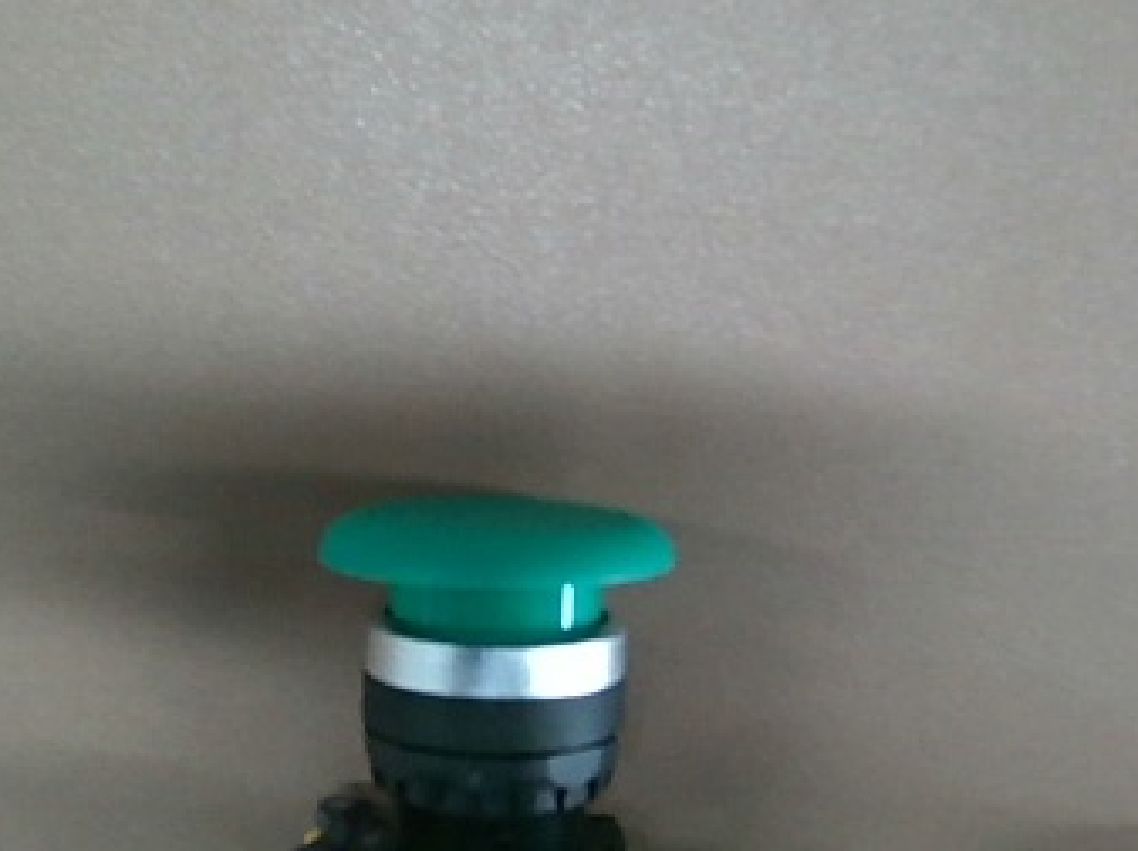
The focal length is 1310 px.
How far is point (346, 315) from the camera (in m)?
0.159
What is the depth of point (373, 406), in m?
0.161
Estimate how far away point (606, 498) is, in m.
0.164
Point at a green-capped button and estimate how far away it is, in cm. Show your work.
Pixel: (494, 572)
Edge pixels: (329, 570), (670, 570)
Span in the image = 670 - 329 = 341 px
Real span ≈ 3.7 cm
Depth = focal length * real span / span in the image = 1310 * 3.7 / 341 = 14.2 cm
